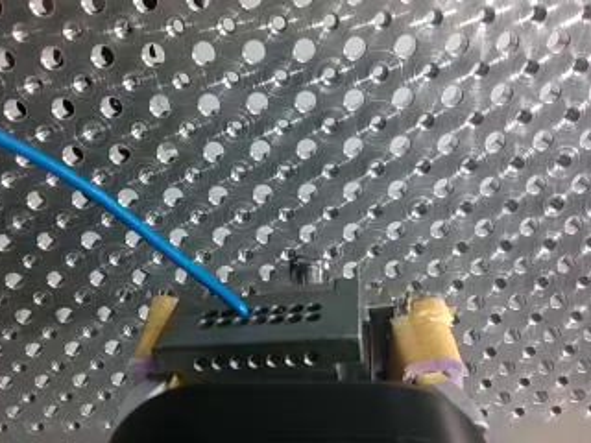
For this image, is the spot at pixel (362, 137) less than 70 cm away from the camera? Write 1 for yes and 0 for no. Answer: 1
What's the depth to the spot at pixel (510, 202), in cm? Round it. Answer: 30
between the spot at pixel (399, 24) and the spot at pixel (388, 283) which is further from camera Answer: spot at pixel (388, 283)
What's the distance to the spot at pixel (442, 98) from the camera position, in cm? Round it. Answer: 27
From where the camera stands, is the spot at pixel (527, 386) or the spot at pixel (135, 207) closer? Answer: spot at pixel (135, 207)
